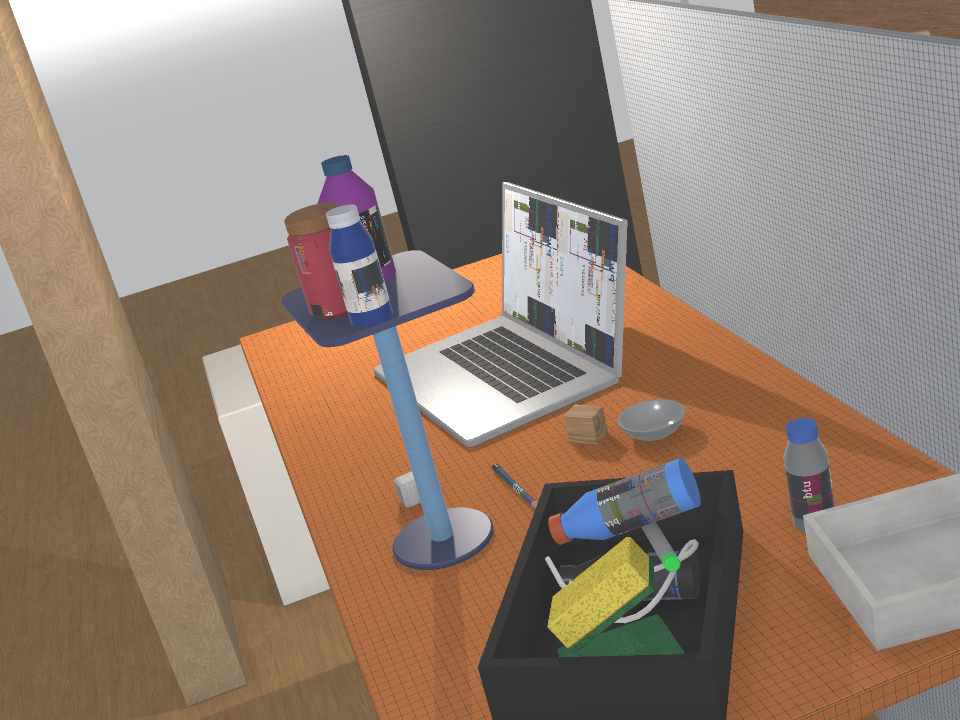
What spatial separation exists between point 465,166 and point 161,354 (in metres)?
2.510

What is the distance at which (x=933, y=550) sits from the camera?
1.171 metres

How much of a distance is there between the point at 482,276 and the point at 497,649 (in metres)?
1.183

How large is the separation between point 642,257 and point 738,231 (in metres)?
2.405

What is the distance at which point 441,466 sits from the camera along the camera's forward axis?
1.563m

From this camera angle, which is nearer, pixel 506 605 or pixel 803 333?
pixel 506 605

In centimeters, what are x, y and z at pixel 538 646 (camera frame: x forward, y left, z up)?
(117.6, -5.6, -27.5)

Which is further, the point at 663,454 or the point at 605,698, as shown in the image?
the point at 663,454

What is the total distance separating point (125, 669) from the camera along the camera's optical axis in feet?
9.000

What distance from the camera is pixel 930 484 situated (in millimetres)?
1194

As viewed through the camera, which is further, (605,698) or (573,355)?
(573,355)

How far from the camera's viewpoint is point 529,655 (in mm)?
1161

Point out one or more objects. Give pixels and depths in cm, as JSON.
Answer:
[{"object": "bottle", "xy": [806, 471], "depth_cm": 121.7}, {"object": "pencil", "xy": [515, 485], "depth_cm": 145.7}]

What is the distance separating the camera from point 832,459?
53.76 inches

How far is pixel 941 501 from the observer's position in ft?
3.943

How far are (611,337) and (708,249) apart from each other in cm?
54.2

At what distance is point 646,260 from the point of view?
434.3cm

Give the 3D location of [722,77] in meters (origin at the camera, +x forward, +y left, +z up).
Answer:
(1.863, -0.369, 0.430)
